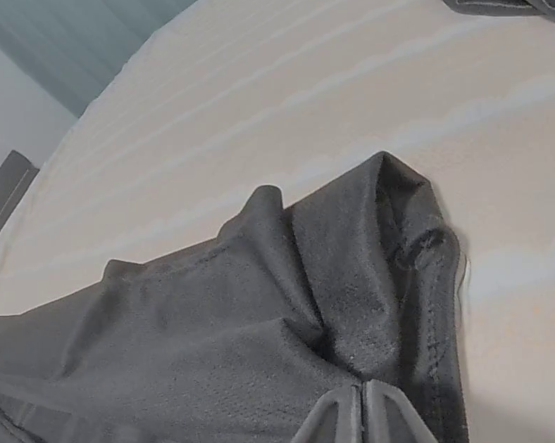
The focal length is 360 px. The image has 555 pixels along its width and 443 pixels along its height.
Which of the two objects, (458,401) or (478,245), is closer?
(458,401)

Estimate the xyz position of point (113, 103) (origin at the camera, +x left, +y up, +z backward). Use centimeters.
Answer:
(39.2, 27.0, -82.1)

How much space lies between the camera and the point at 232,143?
0.901ft

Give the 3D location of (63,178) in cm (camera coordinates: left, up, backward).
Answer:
(43.1, 8.0, -69.4)

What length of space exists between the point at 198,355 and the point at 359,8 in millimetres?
291

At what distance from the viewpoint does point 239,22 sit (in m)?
0.514

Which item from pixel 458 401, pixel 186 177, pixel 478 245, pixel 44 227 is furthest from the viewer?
pixel 44 227

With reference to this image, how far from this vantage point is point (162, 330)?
0.621 feet

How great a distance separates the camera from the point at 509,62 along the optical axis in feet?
0.467

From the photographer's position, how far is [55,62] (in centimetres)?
205.0

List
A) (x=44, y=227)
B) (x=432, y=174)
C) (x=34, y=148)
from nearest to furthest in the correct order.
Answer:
(x=432, y=174) → (x=44, y=227) → (x=34, y=148)

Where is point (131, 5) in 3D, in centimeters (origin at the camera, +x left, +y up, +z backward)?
(76.5, 104.4, -162.7)

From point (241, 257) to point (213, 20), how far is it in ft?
2.205

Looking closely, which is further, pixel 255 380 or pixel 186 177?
pixel 186 177

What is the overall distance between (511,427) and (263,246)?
0.113 m

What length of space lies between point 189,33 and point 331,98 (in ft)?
2.185

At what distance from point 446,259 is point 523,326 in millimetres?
32

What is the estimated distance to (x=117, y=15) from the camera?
1693mm

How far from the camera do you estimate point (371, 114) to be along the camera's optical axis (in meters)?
0.187

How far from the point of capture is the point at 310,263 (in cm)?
14.0

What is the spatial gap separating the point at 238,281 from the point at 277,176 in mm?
71

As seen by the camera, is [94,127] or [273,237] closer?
[273,237]

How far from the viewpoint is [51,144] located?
91.39 inches
